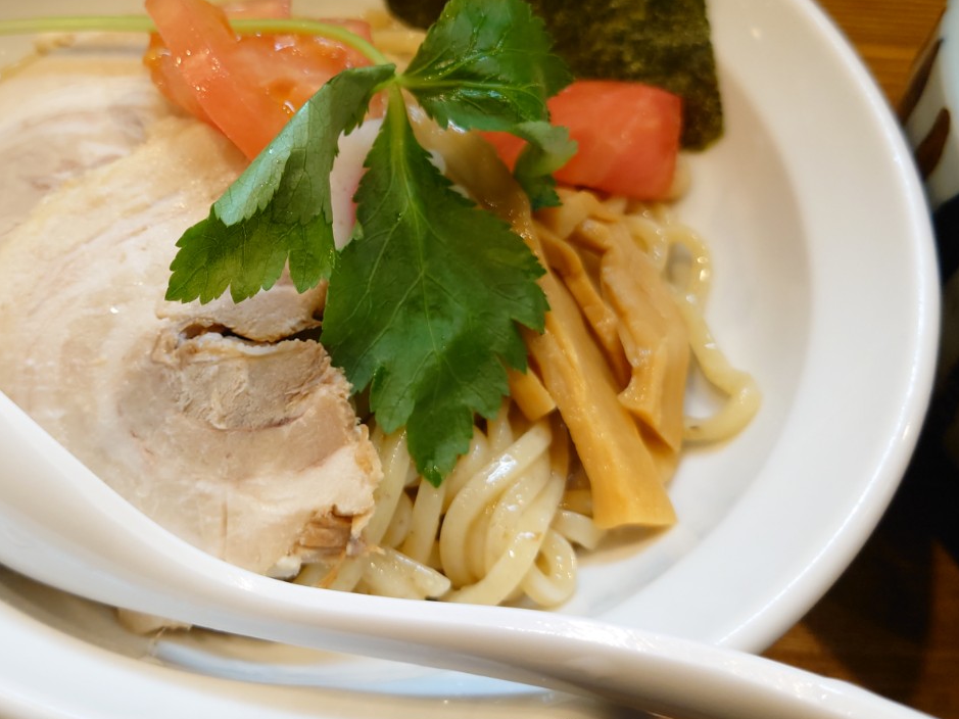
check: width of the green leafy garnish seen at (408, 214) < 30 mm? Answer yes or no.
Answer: No.
